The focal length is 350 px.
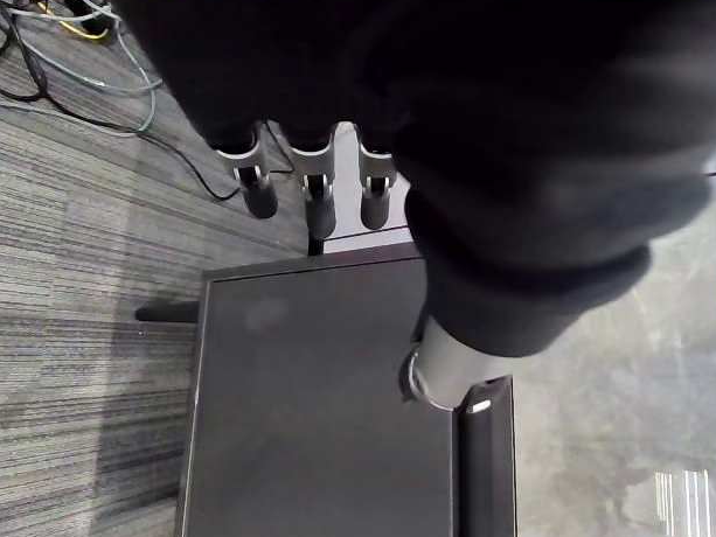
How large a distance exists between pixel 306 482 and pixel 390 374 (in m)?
0.138

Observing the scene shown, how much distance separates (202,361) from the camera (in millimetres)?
442

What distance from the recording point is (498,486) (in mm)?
239

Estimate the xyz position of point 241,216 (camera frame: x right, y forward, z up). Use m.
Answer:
(-0.241, 0.731, 0.107)

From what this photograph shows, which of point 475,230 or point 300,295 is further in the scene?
point 300,295

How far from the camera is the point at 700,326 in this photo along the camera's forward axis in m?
0.495

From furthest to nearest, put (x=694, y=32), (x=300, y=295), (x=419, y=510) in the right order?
(x=300, y=295)
(x=419, y=510)
(x=694, y=32)

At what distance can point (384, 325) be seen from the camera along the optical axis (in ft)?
1.005

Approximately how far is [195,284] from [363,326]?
0.428 m

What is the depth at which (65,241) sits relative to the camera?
1.571ft

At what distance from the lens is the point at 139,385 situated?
1.750ft

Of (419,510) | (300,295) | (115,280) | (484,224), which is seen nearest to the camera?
(484,224)

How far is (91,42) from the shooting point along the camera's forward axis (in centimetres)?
53.5

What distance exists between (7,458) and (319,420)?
396 mm

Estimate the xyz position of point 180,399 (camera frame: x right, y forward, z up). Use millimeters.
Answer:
(-294, 583, -218)

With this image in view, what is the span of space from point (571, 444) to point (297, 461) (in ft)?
1.433

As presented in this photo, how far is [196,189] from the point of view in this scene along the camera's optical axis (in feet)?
2.132

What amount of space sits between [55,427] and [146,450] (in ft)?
0.424

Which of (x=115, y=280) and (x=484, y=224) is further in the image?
(x=115, y=280)

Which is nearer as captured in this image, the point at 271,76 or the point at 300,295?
the point at 271,76

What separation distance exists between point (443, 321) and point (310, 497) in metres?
0.312

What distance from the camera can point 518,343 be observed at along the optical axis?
0.081 meters

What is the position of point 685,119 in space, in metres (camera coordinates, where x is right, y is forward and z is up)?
(0.042, 0.044, 0.019)
